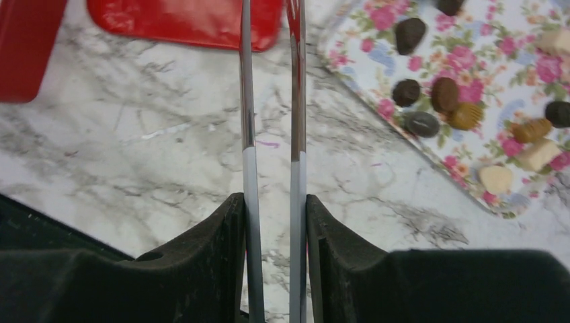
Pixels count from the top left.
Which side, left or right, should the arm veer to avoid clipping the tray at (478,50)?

left

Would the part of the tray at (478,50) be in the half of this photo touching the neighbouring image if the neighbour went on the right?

yes

